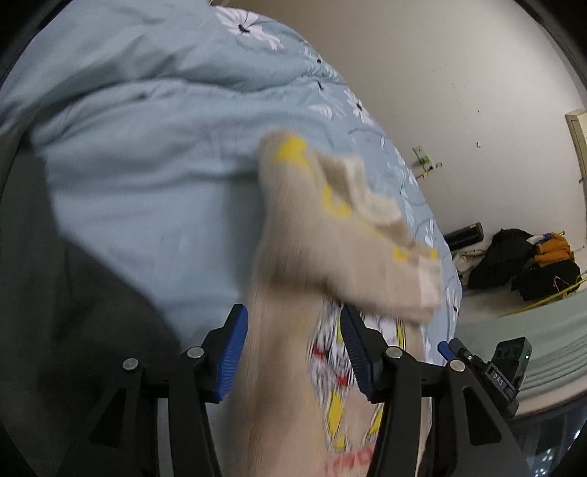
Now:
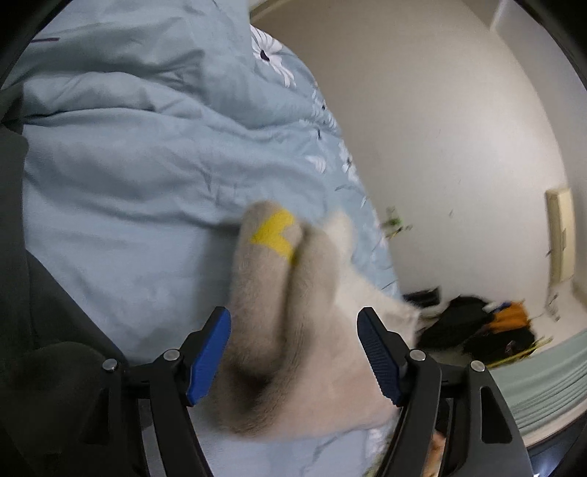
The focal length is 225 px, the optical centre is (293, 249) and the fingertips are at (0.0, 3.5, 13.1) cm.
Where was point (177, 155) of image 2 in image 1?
[175, 126]
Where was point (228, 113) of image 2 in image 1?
[219, 86]
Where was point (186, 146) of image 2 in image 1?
[181, 118]
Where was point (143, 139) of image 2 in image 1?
[143, 123]
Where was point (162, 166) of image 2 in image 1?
[164, 138]
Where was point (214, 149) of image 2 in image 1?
[206, 114]
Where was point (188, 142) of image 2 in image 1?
[182, 114]
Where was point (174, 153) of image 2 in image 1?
[173, 125]
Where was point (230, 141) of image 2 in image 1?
[219, 102]
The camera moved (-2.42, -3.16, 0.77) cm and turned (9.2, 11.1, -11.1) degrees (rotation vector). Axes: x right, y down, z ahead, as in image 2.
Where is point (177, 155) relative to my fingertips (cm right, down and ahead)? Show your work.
Same point in image 1: (175, 126)
Lens distortion: too large to triangulate
Depth by eye ≈ 14.0 cm
Right of the camera ≈ -8.6 cm
Down from the camera ≈ -6.9 cm
Offset = (right, down, depth) - fingertips = (-8.6, -6.9, 14.0) - (0.0, 3.5, 13.1) = (-8.6, -10.4, 0.9) cm
Would the fingertips close on that exact spot? no
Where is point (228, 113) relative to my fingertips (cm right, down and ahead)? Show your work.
Same point in image 1: (219, 86)
Lens distortion: large, but it mostly cancels out here
Corrected for the turn = (219, 86) rotated by (-9.2, -11.1, 11.1) degrees = (207, 113)
Shift in x = 207 - 228 = -21 px
Pixels from centre = 207 - 293 = -86 px
Depth = (focal length * move right - pixels from centre * move ahead) / shift = (225 * (-2.42) - (-86) * 0.77) / (-21) = (-544.5 - (-66.22)) / (-21) = -478.28 / (-21) = 22.8 cm
Right of the camera ≈ -7.9 cm
Down from the camera ≈ -16.4 cm
Offset = (right, down, depth) - fingertips = (-7.9, -16.4, 22.8) - (0.0, 3.5, 13.1) = (-7.9, -19.9, 9.7) cm
Would the fingertips close on that exact spot? no
